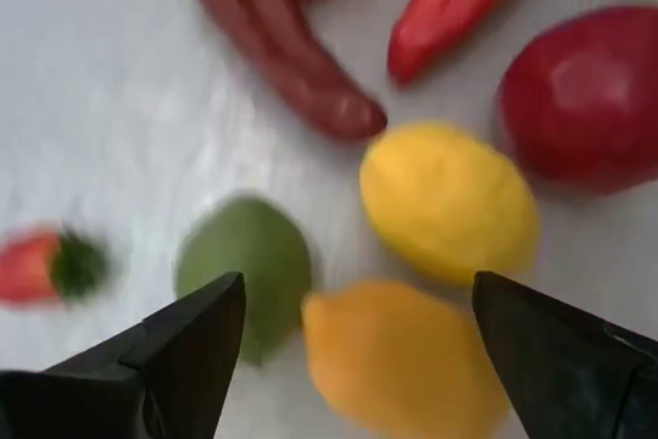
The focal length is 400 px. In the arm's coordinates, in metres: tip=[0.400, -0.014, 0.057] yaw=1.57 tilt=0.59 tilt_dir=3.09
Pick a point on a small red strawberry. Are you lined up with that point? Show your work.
Small red strawberry: at (46, 266)
Spot straight below the gripper: (351, 296)
Error right in the image ≈ -0.110 m
Error up in the image ≈ 0.011 m
Image right, in the arm's axes = (cos(yaw), sin(yaw)) = (cos(1.57), sin(1.57)) = (0.001, 1.000)
Image up, in the arm's axes = (-sin(yaw), cos(yaw)) = (-1.000, 0.001)
Move = error right × image right + error up × image up = -0.110 × (0.001, 1.000) + 0.011 × (-1.000, 0.001) = (-0.011, -0.110) m
Target = tip + move = (0.400, -0.014) + (-0.011, -0.110) = (0.389, -0.124) m
Length of the move = √((-0.011)² + (-0.110)²) = 0.111 m
Lined up (within 0.02 m)? 0.111 ≥ 0.02, so no
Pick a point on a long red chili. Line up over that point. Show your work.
Long red chili: at (263, 24)
Spot straight below the gripper: (351, 296)
Error right in the image ≈ -0.033 m
Error up in the image ≈ 0.107 m
Image right, in the arm's axes = (cos(yaw), sin(yaw)) = (cos(1.57), sin(1.57)) = (0.001, 1.000)
Image up, in the arm's axes = (-sin(yaw), cos(yaw)) = (-1.000, 0.001)
Move = error right × image right + error up × image up = -0.033 × (0.001, 1.000) + 0.107 × (-1.000, 0.001) = (-0.107, -0.033) m
Target = tip + move = (0.400, -0.014) + (-0.107, -0.033) = (0.293, -0.047) m
Length of the move = √((-0.107)² + (-0.033)²) = 0.112 m
Lined up to begin with (within 0.02 m)? 0.112 ≥ 0.02, so no
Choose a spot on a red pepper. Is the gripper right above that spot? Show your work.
Red pepper: at (436, 22)
Spot straight below the gripper: (351, 296)
Error right in the image ≈ 0.038 m
Error up in the image ≈ 0.112 m
Image right, in the arm's axes = (cos(yaw), sin(yaw)) = (cos(1.57), sin(1.57)) = (0.001, 1.000)
Image up, in the arm's axes = (-sin(yaw), cos(yaw)) = (-1.000, 0.001)
Move = error right × image right + error up × image up = 0.038 × (0.001, 1.000) + 0.112 × (-1.000, 0.001) = (-0.112, 0.038) m
Target = tip + move = (0.400, -0.014) + (-0.112, 0.038) = (0.288, 0.024) m
Length of the move = √((-0.112)² + 0.038²) = 0.118 m
Lined up (within 0.02 m)? 0.118 ≥ 0.02, so no
